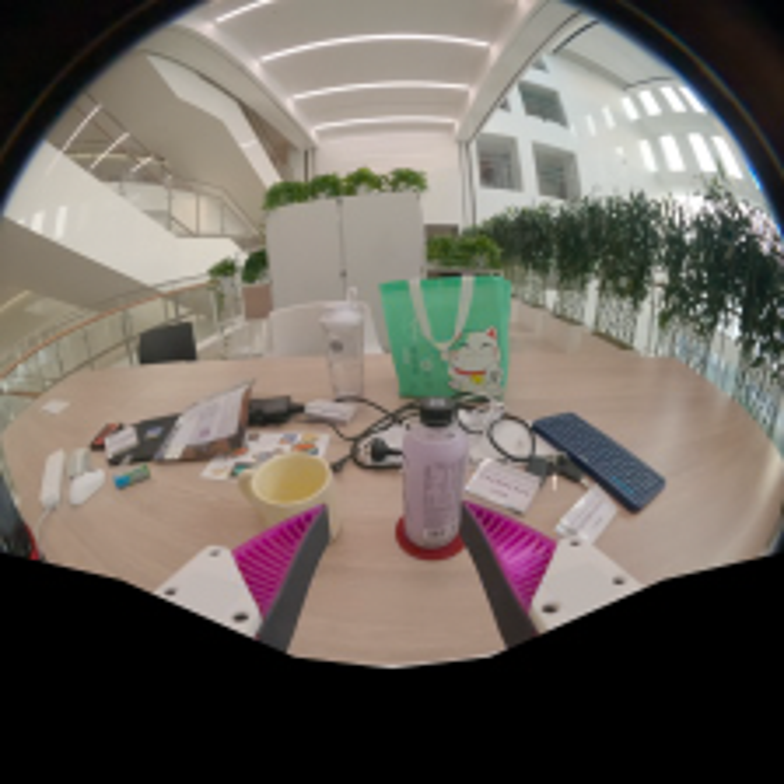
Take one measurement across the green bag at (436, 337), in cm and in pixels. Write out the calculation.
Real size ≈ 24.0 cm
Edges: (390, 337), (505, 337)
Size in pixels = 505 - 390 = 115 px
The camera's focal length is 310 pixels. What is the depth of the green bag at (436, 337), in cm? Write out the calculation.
Distance = focal length · real size / size in pixels = 310 · 24.0 / 115 = 64.7 cm
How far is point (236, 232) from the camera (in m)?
5.146
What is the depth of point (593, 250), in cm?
247.1
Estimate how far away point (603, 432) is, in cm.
49.8
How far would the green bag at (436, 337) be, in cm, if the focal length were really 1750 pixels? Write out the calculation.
Distance = focal length · real size / size in pixels = 1750 · 24.0 / 115 = 365.2 cm
